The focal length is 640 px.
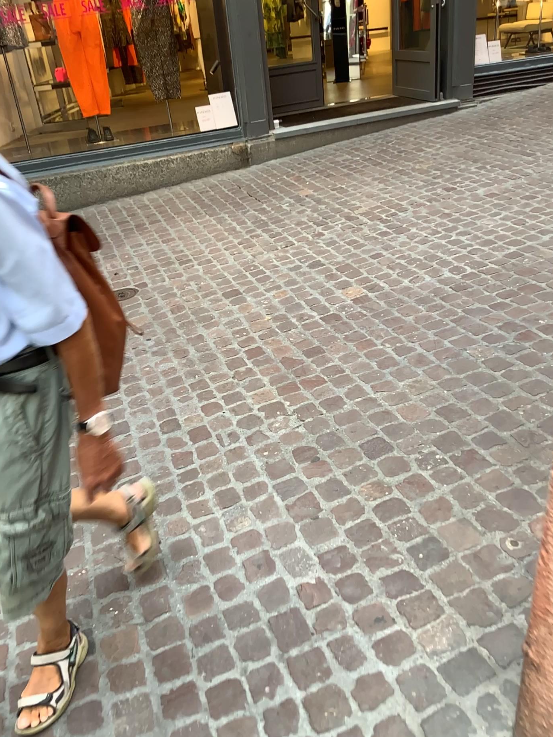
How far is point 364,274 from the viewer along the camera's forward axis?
349 cm

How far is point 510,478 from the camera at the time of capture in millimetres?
1920

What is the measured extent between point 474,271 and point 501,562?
1.95 meters

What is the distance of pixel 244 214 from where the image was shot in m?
4.77

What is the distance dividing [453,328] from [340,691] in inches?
69.0

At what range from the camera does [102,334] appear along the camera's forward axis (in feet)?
4.19

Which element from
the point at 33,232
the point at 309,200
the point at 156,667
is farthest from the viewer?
the point at 309,200

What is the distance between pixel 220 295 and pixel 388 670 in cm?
244

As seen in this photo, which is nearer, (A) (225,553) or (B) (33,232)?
(B) (33,232)

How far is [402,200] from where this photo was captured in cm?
449

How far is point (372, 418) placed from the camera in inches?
91.5

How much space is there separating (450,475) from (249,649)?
81 cm

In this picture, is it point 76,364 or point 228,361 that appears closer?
point 76,364

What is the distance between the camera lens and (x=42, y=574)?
1.32 metres

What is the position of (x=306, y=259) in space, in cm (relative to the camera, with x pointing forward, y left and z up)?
(383, -18, 65)

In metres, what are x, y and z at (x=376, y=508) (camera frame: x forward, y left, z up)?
(1.92, -0.30, -0.42)

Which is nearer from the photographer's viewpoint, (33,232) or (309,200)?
(33,232)

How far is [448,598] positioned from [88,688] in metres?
0.90

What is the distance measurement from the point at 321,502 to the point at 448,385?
76cm

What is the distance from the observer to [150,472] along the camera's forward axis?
7.43ft

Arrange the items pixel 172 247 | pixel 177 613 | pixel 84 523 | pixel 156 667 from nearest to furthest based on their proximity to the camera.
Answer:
pixel 156 667 < pixel 177 613 < pixel 84 523 < pixel 172 247

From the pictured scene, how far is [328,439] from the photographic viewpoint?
2263 millimetres

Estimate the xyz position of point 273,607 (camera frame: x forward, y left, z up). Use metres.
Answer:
(1.67, 0.01, -0.62)
